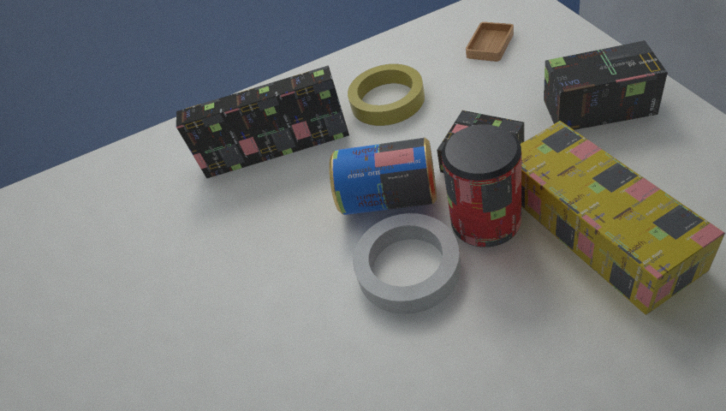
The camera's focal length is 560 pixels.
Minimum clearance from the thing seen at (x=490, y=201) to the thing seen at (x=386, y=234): 0.8cm
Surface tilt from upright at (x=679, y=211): 90°
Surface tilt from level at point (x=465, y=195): 90°
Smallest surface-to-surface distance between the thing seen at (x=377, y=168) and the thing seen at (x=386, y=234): 1.2cm
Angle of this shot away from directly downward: 43°
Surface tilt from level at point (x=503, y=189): 90°
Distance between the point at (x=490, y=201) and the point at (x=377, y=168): 12.9cm
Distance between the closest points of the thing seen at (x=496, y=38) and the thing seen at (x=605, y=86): 10.6cm
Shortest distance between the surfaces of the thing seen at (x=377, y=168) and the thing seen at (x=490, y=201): 1.6cm
